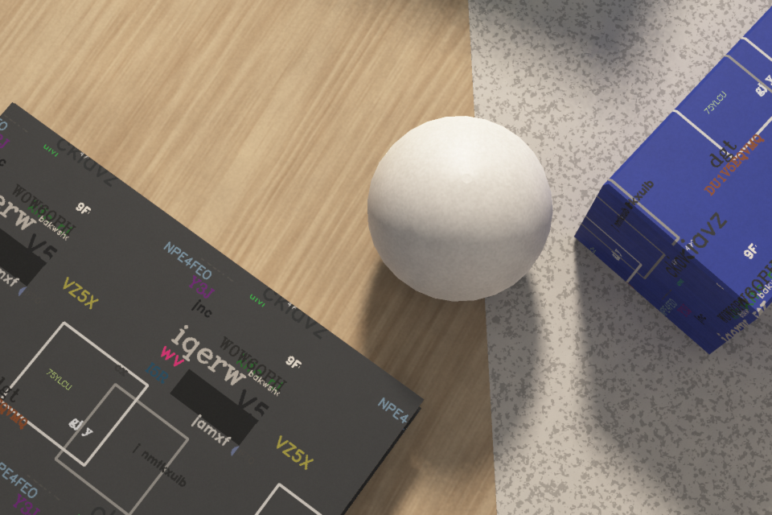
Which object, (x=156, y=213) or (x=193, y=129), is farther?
(x=193, y=129)

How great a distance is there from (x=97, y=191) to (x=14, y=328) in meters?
0.04

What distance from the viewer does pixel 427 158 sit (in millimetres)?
279

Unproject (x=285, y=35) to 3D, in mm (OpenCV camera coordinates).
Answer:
(-26, -57, 330)

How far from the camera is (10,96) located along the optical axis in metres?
0.32

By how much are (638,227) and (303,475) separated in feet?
0.30

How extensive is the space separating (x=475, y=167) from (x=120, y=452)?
0.10 m

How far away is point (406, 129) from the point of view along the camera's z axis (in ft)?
1.06

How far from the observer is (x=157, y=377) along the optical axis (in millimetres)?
292

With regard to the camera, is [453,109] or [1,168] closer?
[1,168]

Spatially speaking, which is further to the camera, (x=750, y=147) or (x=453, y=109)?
(x=453, y=109)

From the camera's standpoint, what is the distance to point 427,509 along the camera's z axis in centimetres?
29.8

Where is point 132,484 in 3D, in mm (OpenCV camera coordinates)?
(-57, 51, 285)

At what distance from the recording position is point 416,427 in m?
0.30

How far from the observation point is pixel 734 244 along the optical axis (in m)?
0.28

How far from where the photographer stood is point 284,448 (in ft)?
0.94

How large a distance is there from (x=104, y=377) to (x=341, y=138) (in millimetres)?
85

